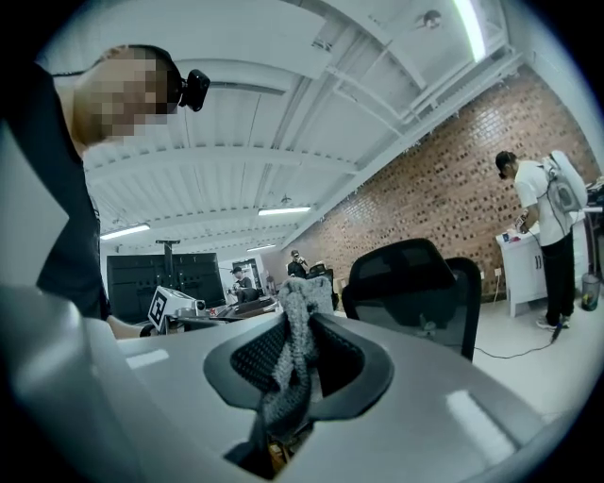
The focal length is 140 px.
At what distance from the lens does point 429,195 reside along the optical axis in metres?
1.608

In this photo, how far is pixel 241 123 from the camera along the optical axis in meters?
1.270

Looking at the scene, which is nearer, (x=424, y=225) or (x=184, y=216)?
(x=424, y=225)

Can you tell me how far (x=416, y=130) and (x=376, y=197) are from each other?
1.296 meters

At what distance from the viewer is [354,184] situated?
2.734 meters

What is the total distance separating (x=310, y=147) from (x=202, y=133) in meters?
1.475

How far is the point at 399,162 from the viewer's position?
1.897m

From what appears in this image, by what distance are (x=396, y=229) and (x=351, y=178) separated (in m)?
1.393

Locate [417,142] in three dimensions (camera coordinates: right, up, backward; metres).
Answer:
(1.716, 1.487, -1.557)

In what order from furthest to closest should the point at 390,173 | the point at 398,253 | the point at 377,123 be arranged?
the point at 390,173, the point at 377,123, the point at 398,253

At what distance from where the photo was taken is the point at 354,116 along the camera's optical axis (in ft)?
4.944

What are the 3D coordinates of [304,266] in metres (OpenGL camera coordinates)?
(0.021, -0.595, -3.375)

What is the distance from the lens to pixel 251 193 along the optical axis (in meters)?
2.652

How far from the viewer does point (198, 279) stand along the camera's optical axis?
127.9 cm

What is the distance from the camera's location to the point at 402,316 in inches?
16.25

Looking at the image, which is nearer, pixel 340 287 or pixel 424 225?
pixel 424 225

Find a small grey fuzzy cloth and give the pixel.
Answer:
(290, 373)

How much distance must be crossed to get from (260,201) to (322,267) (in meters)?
1.945
